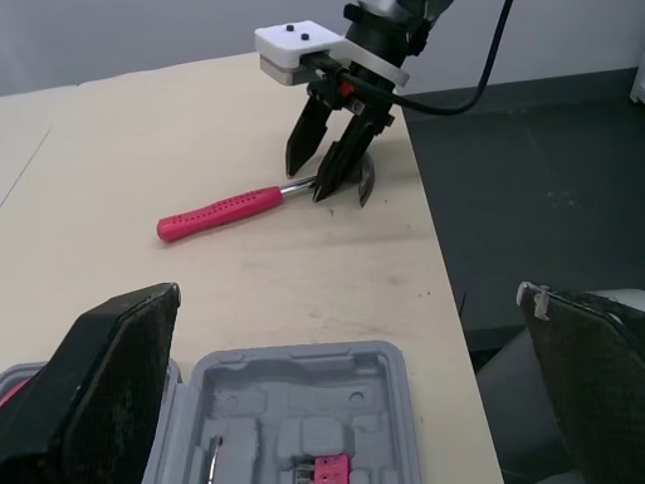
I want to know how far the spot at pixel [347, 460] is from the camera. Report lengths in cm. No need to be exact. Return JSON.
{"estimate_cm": 24}
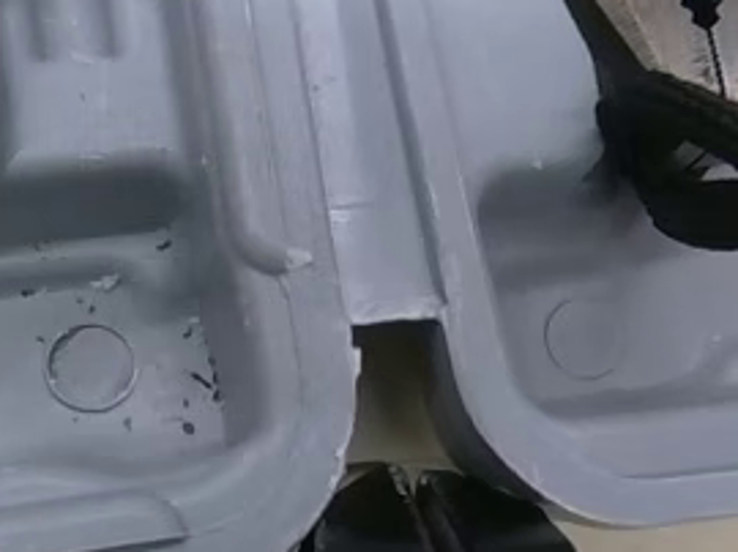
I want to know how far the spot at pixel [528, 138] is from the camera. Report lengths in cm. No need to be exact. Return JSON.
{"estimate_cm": 10}
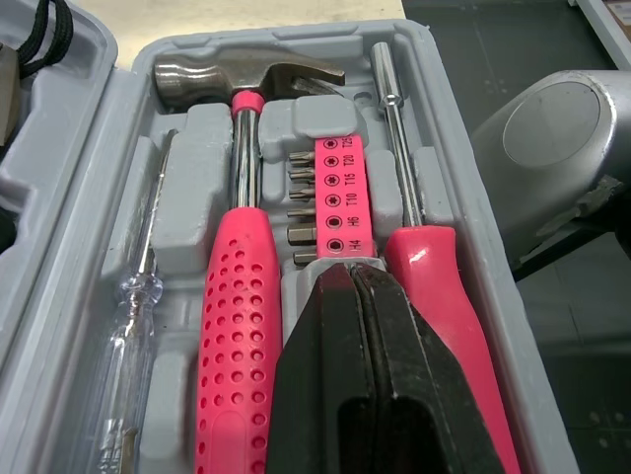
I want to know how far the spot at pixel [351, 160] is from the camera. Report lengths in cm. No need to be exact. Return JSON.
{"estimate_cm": 13}
